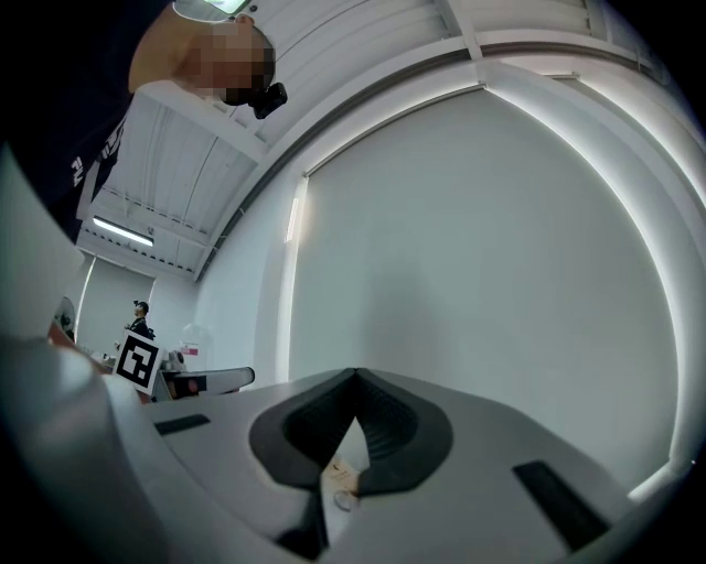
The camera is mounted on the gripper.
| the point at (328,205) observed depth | 93 centimeters |
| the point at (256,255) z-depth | 96 centimeters |
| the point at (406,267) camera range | 55 centimeters |
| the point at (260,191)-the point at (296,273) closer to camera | the point at (296,273) |
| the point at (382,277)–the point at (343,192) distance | 62 centimeters |
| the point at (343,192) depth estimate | 89 centimeters |
